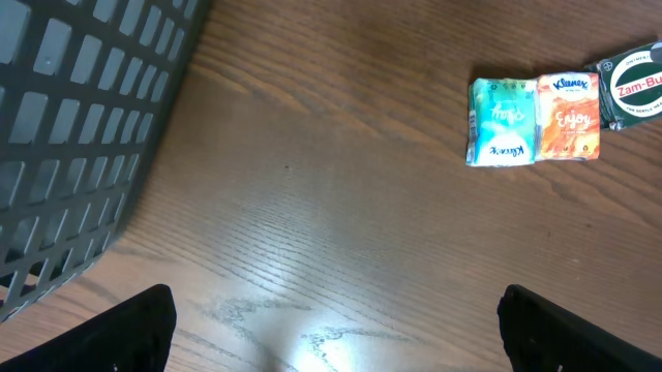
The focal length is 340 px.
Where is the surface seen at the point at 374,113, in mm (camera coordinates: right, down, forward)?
(39, -70, 318)

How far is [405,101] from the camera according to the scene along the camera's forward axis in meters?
0.316

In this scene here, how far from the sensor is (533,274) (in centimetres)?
32.6

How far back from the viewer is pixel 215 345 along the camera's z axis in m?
0.345

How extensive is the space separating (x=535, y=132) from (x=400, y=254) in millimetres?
161

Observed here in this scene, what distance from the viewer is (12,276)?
0.193 m

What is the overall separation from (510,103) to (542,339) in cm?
25.1

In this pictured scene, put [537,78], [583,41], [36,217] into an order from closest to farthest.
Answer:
[36,217]
[537,78]
[583,41]

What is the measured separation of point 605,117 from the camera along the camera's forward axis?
0.290 meters

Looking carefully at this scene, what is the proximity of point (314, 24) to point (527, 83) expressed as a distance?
19.5 centimetres

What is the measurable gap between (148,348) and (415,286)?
28.4cm

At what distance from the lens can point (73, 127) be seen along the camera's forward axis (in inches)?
7.50

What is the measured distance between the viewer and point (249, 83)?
32.0 cm

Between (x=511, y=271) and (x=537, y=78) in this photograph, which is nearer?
(x=537, y=78)

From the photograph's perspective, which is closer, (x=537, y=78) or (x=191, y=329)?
(x=537, y=78)

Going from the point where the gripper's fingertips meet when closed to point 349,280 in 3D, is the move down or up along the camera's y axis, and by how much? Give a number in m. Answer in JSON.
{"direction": "down", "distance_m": 0.059}

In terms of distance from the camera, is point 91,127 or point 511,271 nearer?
point 91,127

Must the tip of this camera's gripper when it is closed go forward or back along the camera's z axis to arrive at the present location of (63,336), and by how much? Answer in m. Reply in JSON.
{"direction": "back", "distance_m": 0.031}

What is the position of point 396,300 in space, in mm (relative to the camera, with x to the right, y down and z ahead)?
(62, 113, 334)

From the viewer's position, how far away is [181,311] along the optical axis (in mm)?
343

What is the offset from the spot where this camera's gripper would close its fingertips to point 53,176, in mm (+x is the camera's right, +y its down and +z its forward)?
(-159, -40, 94)

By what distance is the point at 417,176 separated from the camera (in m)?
0.322

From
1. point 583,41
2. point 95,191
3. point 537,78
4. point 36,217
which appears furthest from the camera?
point 583,41

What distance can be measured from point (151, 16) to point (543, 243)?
37.8 cm

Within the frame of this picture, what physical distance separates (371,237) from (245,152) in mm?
148

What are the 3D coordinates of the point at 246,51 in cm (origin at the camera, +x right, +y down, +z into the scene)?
(-8.3, -12.9, 31.7)

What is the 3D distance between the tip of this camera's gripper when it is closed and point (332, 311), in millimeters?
259
